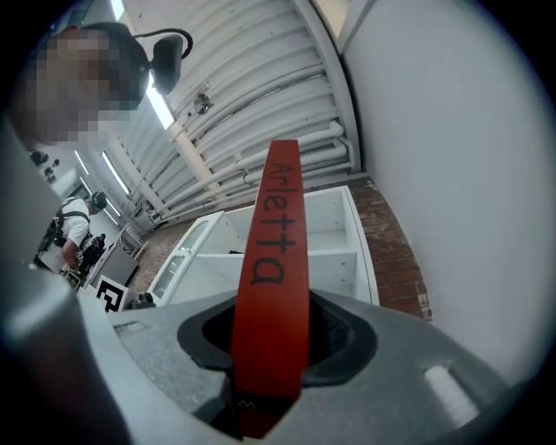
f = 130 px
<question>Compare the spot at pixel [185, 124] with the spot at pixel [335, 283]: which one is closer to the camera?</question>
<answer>the spot at pixel [335, 283]</answer>
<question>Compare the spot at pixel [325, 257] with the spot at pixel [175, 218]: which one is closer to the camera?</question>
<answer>the spot at pixel [325, 257]</answer>
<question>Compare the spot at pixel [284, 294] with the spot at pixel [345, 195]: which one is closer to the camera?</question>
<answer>the spot at pixel [284, 294]</answer>
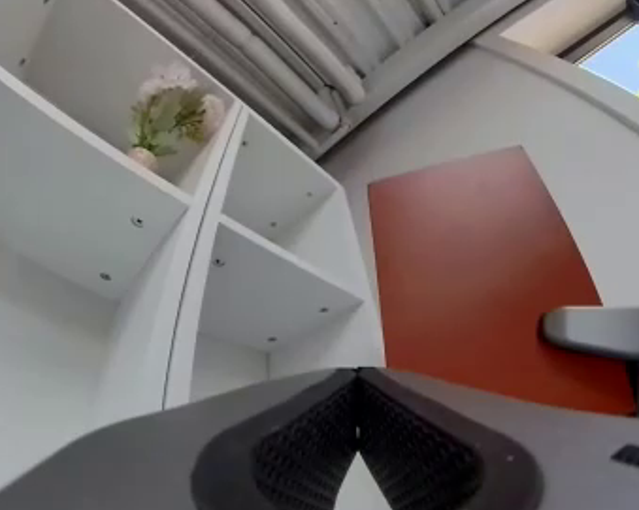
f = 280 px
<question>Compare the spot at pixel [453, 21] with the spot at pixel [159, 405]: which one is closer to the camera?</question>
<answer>the spot at pixel [159, 405]</answer>
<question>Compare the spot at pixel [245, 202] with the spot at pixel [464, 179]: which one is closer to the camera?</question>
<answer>the spot at pixel [464, 179]</answer>
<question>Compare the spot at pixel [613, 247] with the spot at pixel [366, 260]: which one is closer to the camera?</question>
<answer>the spot at pixel [613, 247]</answer>
